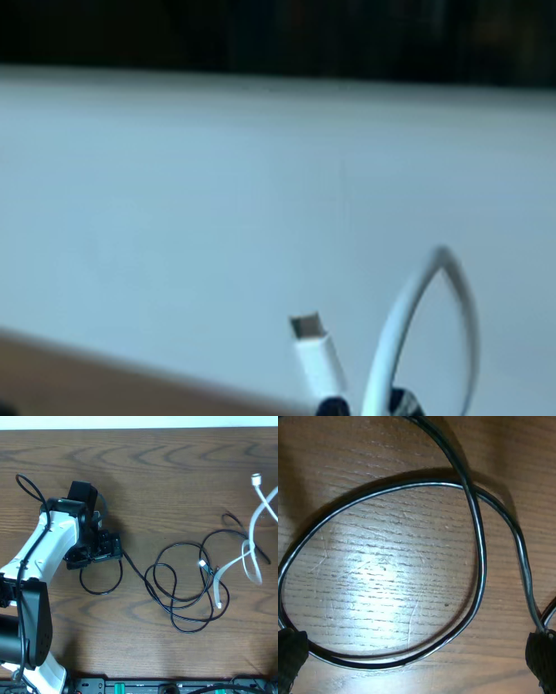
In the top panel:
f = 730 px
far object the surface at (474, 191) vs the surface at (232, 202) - the surface at (232, 202)
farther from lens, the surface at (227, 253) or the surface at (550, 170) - the surface at (227, 253)
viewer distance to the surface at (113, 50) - 40.0 inches
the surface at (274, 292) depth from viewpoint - 32.2 inches
